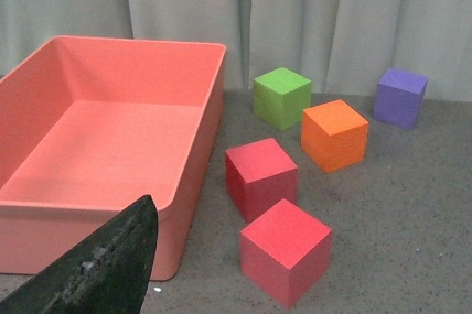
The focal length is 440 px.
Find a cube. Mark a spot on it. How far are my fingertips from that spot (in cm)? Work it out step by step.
Where the fingertips would meet: pixel (341, 211), depth ~ 10.2 cm
Cube: pixel (287, 246), depth ~ 37.8 cm
Ahead = object depth - fingertip depth = 37.8 - 10.2 = 27.6 cm
Right of the fingertips ~ -1.9 cm
Down from the fingertips ~ 8.0 cm
Straight-line distance = sqrt(ahead**2 + right**2 + down**2) = sqrt(27.6**2 + (-1.9)**2 + 8.0**2) = 28.8 cm
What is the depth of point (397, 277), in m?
0.426
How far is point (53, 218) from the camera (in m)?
0.350
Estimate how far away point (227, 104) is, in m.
0.685
